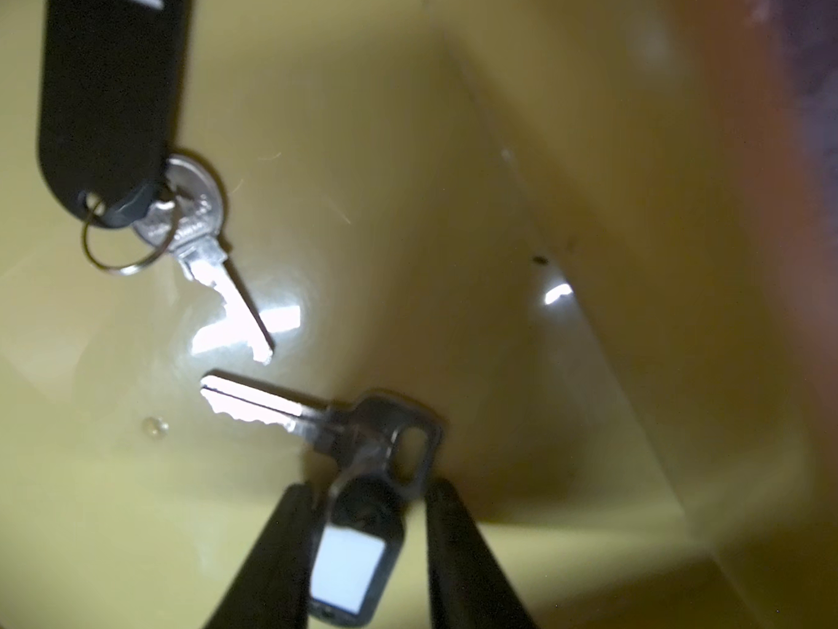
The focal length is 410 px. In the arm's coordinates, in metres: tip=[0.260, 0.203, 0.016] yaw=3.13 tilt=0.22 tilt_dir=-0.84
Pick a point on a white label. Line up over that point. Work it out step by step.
White label: pixel (343, 566)
Going straight down, the gripper lands at: (365, 509)
Error right in the image ≈ -0.005 m
Error up in the image ≈ -0.014 m
Image right, in the arm's axes = (cos(yaw), sin(yaw)) = (cos(3.13), sin(3.13)) = (-1.000, 0.012)
Image up, in the arm's axes = (-sin(yaw), cos(yaw)) = (-0.012, -1.000)
Move = error right · image right + error up · image up = -0.005 · (-1.000, 0.012) + (-0.014) · (-0.012, -1.000) = (0.005, 0.014) m
Goal = tip + move = (0.260, 0.203) + (0.005, 0.014) = (0.265, 0.217) m
Length of the move = √(0.005² + 0.014²) = 0.015 m
Already lined up (within 0.02 m)? 0.015 < 0.02, so yes
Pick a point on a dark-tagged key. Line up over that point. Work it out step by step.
Dark-tagged key: pixel (118, 5)
Going straight down, the gripper lands at: (365, 509)
Error right in the image ≈ -0.039 m
Error up in the image ≈ 0.095 m
Image right, in the arm's axes = (cos(yaw), sin(yaw)) = (cos(3.13), sin(3.13)) = (-1.000, 0.012)
Image up, in the arm's axes = (-sin(yaw), cos(yaw)) = (-0.012, -1.000)
Move = error right · image right + error up · image up = -0.039 · (-1.000, 0.012) + 0.095 · (-0.012, -1.000) = (0.038, -0.095) m
Goal = tip + move = (0.260, 0.203) + (0.038, -0.095) = (0.298, 0.108) m
Length of the move = √(0.038² + (-0.095)²) = 0.102 m
Already lined up (within 0.02 m)? 0.102 ≥ 0.02, so no
